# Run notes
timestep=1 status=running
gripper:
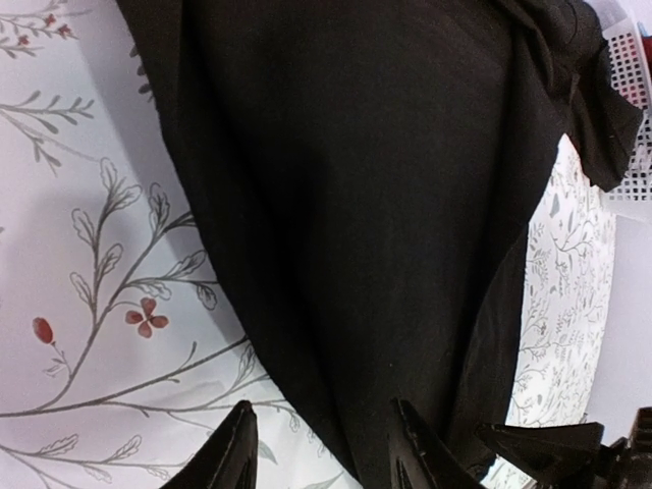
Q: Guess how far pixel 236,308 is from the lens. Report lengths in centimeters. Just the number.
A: 10.7
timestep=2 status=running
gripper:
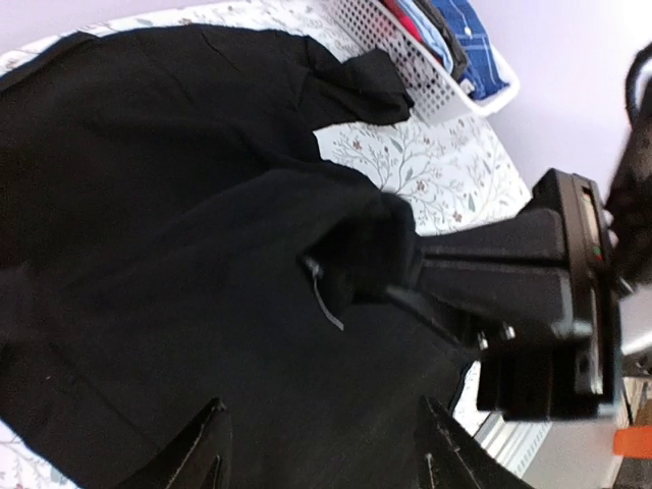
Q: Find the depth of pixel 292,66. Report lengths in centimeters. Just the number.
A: 41.0
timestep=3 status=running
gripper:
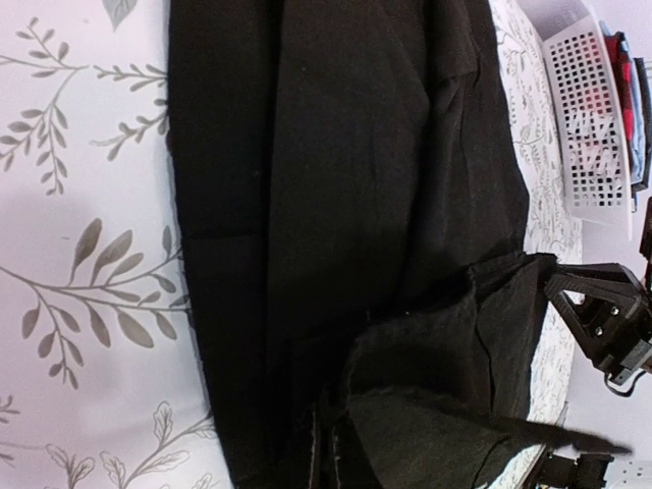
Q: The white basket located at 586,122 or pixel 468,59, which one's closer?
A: pixel 468,59
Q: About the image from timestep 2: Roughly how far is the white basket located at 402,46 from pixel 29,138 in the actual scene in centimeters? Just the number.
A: 47.7
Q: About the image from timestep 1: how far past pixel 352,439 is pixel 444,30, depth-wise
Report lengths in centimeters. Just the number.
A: 2.5
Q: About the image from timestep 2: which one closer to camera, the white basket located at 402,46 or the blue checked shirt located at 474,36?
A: white basket
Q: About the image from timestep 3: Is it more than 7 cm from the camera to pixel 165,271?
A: Yes.
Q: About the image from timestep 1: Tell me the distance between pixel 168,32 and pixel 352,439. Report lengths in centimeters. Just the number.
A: 16.6
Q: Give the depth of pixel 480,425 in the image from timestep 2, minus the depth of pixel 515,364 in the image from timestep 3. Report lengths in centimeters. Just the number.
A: 15.8
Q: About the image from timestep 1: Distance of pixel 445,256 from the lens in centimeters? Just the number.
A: 16.0
